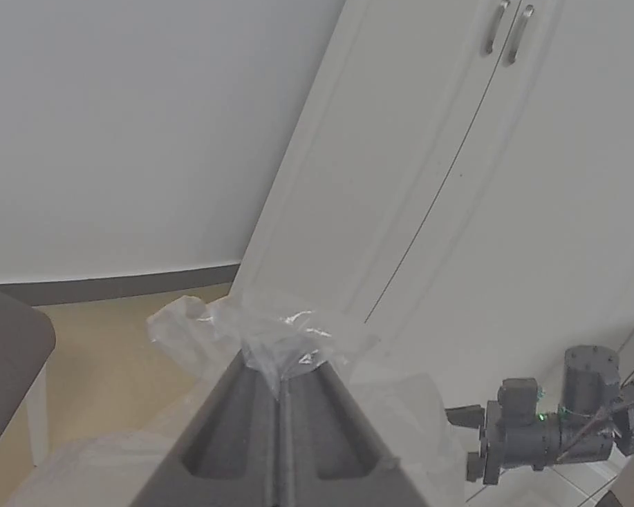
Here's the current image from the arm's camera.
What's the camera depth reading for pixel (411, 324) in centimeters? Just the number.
70.9
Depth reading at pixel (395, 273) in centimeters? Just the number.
72.0
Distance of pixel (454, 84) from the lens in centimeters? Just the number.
58.3
